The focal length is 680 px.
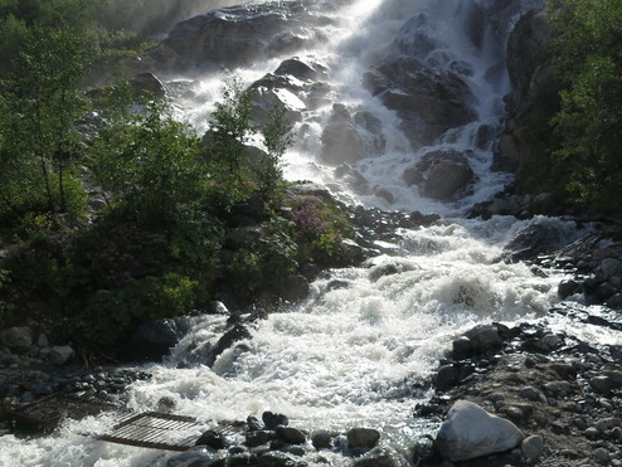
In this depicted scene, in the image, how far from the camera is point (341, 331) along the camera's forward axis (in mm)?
16203

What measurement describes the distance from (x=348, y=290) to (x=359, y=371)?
5.26 metres

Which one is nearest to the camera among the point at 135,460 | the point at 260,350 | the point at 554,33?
the point at 135,460

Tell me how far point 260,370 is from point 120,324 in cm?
394

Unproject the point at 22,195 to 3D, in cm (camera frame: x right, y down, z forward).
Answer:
(-743, -100, 1800)

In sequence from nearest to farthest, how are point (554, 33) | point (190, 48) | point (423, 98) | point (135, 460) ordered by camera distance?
point (135, 460), point (554, 33), point (423, 98), point (190, 48)

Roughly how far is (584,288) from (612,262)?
1476mm

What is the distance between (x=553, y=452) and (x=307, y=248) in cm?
1202

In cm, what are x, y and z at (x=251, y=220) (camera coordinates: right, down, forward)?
(-177, -40, 2057)

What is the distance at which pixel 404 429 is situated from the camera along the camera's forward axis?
10865 millimetres

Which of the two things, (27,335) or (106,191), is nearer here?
(27,335)

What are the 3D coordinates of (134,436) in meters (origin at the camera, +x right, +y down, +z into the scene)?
(-2.75, 3.15, 11.08)

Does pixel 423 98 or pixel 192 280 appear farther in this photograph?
pixel 423 98

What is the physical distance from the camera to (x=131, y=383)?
1413cm

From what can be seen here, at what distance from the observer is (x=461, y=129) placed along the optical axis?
34.6m

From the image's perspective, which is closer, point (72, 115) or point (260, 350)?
point (260, 350)

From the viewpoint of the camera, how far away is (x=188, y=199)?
19.2 metres

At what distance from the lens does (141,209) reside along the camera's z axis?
18.6m

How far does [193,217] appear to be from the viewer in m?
18.9

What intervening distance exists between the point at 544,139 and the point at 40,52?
1904 centimetres

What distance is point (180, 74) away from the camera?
41.9 metres

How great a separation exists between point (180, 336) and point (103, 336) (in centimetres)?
170

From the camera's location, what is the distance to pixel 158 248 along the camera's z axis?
18.2 m
